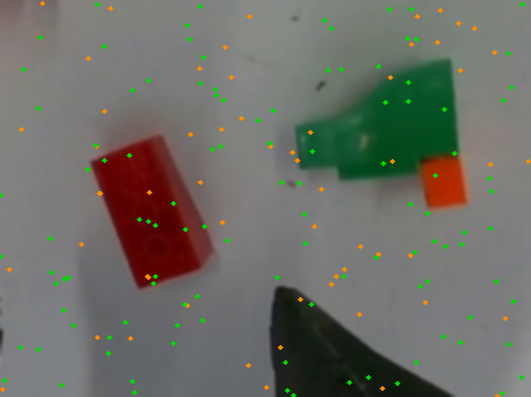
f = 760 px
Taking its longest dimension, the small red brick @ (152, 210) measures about 3 centimetres.
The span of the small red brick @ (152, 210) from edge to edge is 2 centimetres.
